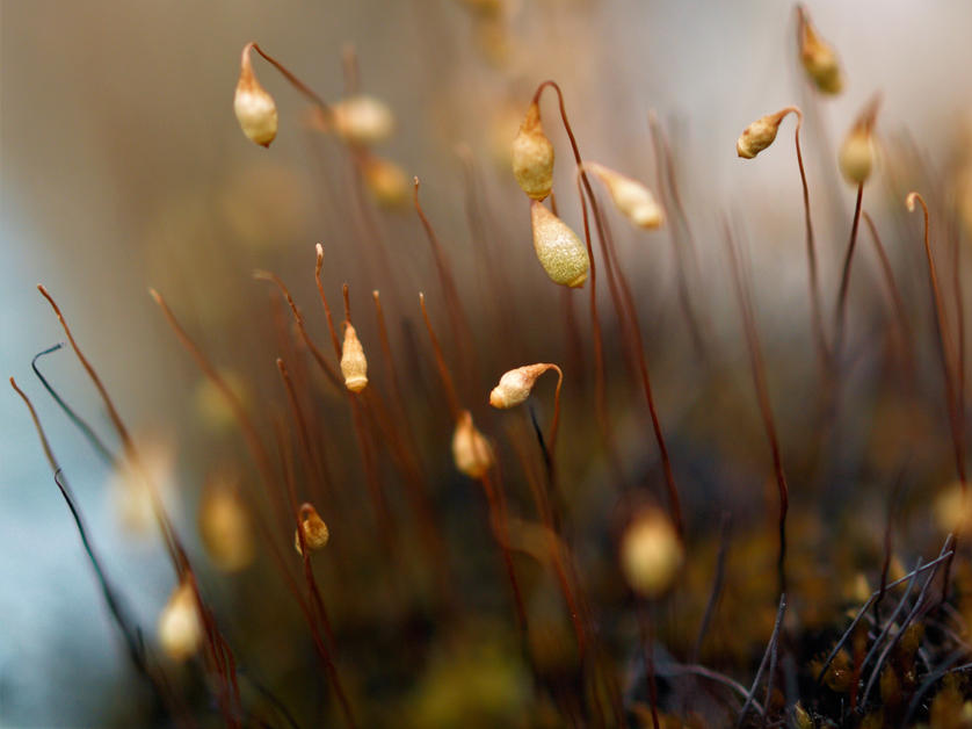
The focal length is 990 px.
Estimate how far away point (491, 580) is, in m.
0.043
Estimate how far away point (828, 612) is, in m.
0.036
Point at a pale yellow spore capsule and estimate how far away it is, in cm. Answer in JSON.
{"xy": [254, 105], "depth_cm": 3.0}
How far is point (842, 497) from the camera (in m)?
0.044
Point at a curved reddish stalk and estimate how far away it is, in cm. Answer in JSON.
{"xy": [168, 538], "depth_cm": 3.3}
